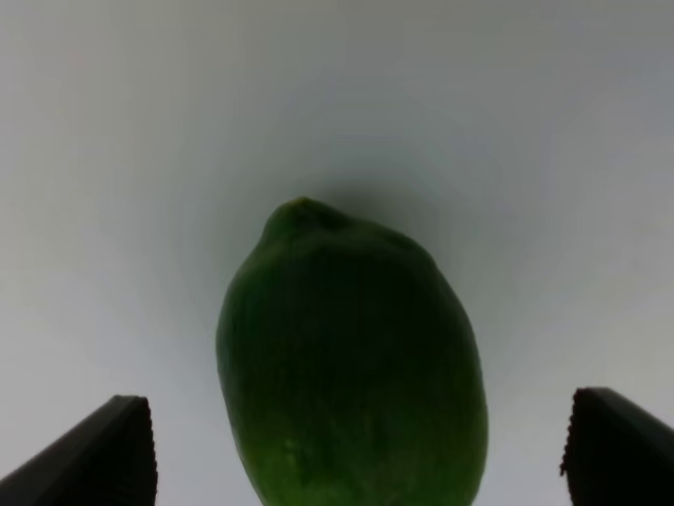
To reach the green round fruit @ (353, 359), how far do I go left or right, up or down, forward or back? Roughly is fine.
Left: 2 millimeters, up: 17 millimeters, back: 8 millimeters
